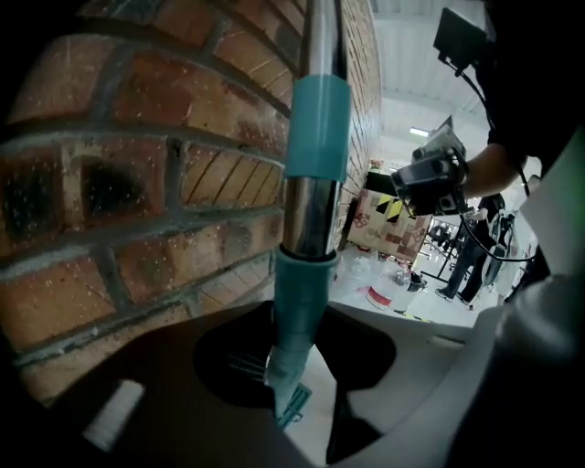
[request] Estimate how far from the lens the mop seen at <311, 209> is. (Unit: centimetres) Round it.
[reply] 5
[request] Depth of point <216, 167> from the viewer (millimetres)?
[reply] 94
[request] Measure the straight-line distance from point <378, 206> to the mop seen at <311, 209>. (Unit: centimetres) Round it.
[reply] 75
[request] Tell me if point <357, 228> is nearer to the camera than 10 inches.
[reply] Nope
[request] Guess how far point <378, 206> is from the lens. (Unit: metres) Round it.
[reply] 0.65
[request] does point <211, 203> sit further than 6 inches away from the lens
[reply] Nope
